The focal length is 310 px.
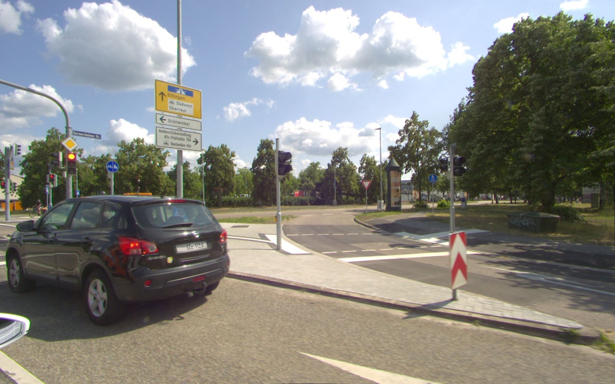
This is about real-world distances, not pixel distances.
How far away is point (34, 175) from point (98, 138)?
56952 mm

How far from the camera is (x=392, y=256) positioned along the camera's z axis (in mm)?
9165

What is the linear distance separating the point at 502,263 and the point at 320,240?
6177 millimetres

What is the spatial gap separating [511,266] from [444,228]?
772 centimetres

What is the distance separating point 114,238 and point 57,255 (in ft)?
4.54

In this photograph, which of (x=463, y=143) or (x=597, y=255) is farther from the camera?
(x=463, y=143)

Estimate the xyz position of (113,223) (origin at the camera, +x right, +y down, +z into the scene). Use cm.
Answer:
(-241, 31, 390)

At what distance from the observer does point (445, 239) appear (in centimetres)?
1261

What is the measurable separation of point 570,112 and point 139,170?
43.4m

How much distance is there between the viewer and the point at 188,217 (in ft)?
16.6

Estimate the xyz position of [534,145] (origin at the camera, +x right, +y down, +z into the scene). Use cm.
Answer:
(1060, -236, 1469)

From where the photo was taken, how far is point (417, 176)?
1423 inches

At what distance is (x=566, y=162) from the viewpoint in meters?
14.3

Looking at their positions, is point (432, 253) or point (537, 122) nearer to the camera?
point (432, 253)

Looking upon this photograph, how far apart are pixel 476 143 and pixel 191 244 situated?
1896cm

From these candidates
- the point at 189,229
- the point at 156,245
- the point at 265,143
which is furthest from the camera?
the point at 265,143

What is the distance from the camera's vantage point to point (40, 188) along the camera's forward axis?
50.2m

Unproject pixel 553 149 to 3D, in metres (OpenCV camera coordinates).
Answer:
(11.61, -2.21, 14.88)

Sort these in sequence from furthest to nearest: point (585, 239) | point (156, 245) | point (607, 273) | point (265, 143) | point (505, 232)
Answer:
point (265, 143) > point (505, 232) > point (585, 239) > point (607, 273) > point (156, 245)

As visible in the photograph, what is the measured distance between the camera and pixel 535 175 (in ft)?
48.7

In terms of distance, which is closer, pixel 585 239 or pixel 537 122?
pixel 585 239

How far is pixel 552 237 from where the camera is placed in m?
11.8

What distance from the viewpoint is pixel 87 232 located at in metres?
3.98
